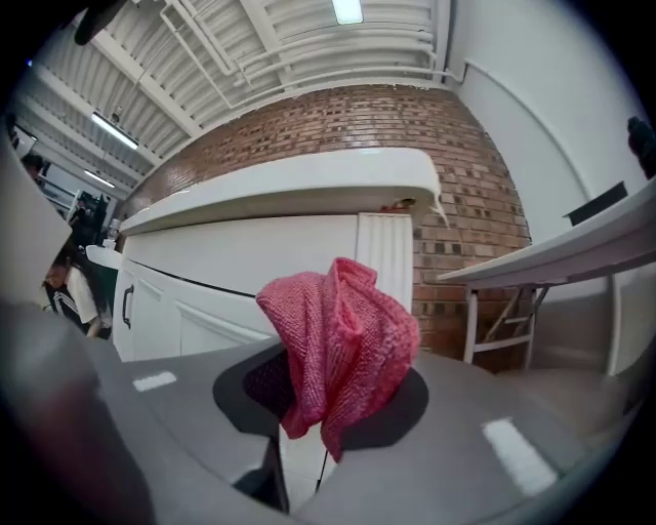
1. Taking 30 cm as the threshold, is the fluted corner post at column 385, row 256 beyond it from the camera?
no
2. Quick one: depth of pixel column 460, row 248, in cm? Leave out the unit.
52.8
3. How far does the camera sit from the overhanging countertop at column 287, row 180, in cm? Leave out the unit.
13.8
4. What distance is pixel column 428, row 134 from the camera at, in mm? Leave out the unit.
642
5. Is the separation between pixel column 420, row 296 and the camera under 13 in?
no
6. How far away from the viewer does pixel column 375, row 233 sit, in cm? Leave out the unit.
14.3
